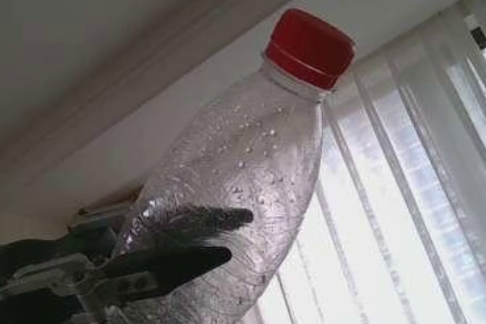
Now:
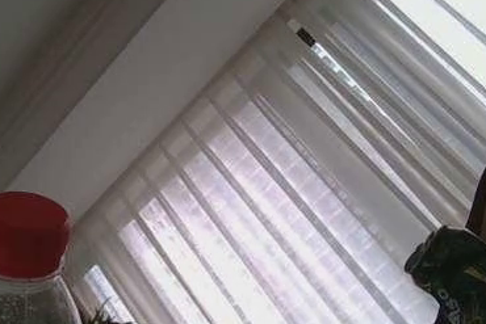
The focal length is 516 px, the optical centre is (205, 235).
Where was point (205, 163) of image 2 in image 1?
[329, 139]
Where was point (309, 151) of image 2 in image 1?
[441, 158]
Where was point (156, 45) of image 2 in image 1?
[320, 7]
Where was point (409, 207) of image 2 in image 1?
out of view
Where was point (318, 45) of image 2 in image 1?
out of view
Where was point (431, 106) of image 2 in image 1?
out of view
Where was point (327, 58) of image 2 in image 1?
out of view
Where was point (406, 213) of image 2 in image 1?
out of view
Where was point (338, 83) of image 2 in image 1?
out of view
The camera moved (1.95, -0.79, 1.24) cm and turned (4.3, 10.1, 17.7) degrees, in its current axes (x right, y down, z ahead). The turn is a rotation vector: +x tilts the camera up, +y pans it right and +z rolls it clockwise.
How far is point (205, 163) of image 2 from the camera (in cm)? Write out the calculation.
Match in image 1: (329, 139)
Lens distortion: small
Without the rotation = (329, 139) rotated by (-4.3, -10.1, -17.7) degrees = (208, 161)
Disparity in x = 208 - 205 = 3 px, too small to triangulate
Depth ≈ 282.5 cm
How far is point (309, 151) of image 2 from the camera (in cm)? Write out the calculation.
Match in image 1: (441, 158)
Lens distortion: small
Without the rotation = (441, 158) rotated by (-4.3, -10.1, -17.7) degrees = (312, 150)
Disparity in x = 312 - 309 = 3 px, too small to triangulate
Depth ≈ 257.7 cm
